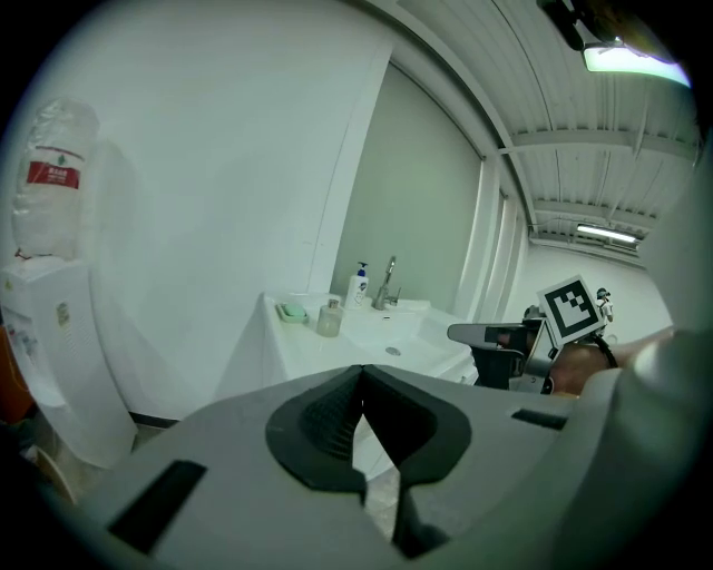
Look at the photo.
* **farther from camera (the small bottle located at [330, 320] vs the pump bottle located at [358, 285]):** the pump bottle
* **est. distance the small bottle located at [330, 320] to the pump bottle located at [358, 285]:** 9.9 inches
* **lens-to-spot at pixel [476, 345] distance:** 6.7 inches
